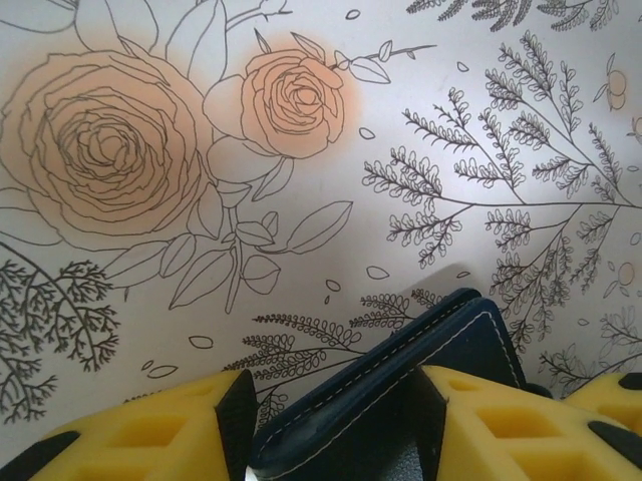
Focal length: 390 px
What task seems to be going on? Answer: Handling a dark leather-like item
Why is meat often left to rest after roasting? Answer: Resting lets the juices settle back through the meat, so less runs out when it is cut.
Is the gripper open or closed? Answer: The gripper is open, with a gap between its fingers.
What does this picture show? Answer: A gripper with yellow and black fingers is at a dark blue stitched leather-like item on a white surface printed with flowers and leafy sprigs.
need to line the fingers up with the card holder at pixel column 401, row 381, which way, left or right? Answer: right
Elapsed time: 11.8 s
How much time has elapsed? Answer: The elapsed time is 11.8 seconds.
